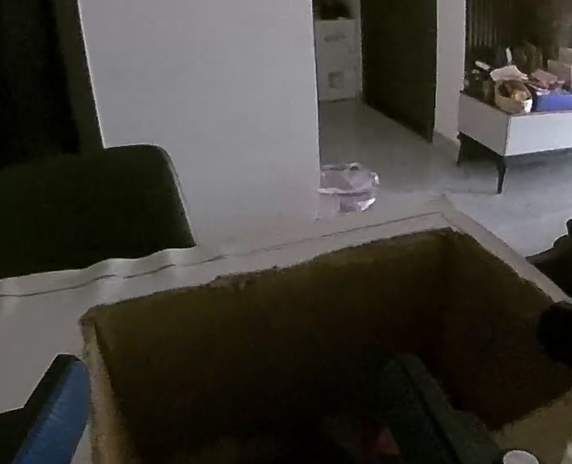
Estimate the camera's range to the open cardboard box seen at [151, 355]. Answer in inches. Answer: 10.7 inches.
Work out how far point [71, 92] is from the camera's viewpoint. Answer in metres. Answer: 1.165 metres.
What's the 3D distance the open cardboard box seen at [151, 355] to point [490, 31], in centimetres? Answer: 251.8 centimetres.
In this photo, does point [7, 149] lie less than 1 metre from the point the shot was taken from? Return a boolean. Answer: False
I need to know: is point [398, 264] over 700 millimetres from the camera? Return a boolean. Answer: False
